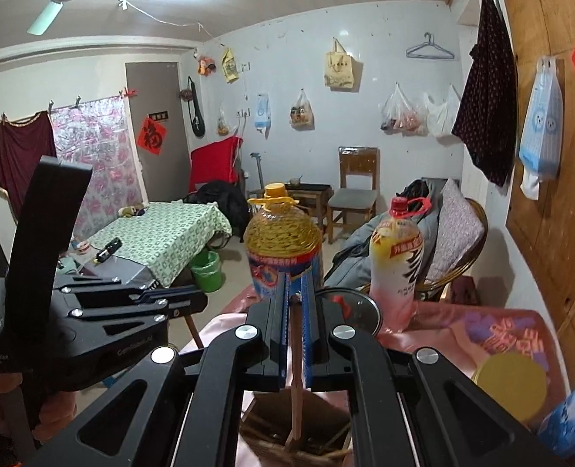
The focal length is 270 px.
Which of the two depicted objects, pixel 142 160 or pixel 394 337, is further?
pixel 142 160

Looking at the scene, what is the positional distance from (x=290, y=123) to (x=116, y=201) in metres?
1.87

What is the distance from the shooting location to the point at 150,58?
215.8cm

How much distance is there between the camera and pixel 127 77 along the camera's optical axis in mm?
1998

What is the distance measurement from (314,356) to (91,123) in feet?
8.64

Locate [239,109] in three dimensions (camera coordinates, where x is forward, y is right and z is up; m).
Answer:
(2.616, -0.523, 1.311)

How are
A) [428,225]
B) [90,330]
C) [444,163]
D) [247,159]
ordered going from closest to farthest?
[90,330]
[428,225]
[444,163]
[247,159]

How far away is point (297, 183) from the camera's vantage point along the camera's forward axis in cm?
262.2

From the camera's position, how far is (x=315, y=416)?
0.29 metres

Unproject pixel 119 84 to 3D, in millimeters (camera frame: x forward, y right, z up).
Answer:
(1931, -1672, 1404)

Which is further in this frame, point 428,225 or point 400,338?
point 428,225

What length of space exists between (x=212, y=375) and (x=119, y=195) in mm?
2691

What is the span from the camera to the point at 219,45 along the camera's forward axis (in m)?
2.33

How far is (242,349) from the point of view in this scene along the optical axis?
76mm

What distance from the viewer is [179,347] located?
147.2 cm

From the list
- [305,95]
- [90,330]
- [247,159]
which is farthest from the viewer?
[247,159]

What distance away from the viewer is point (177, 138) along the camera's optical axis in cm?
282.8

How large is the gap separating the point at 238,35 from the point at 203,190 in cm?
170.0

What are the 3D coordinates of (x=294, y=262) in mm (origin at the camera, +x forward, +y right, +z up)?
(525, 14, -56)

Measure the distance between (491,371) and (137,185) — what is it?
2863 mm

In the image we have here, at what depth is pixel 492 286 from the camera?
0.98 metres

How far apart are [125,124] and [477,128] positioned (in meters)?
2.77

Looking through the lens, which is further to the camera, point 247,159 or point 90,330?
point 247,159
